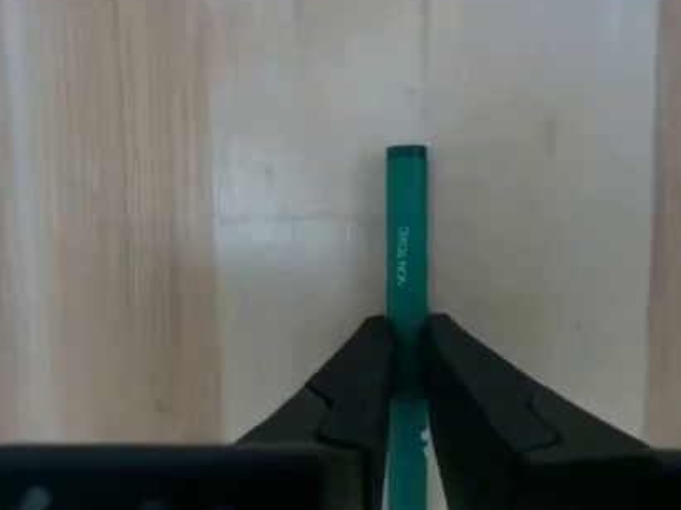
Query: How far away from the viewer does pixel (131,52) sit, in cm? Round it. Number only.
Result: 9
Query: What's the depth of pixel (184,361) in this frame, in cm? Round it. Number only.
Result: 10
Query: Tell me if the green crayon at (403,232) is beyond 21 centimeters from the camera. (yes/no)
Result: no
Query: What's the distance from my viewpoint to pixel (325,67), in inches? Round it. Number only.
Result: 3
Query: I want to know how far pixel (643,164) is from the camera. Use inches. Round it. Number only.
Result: 3
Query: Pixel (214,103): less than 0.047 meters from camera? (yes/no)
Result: no
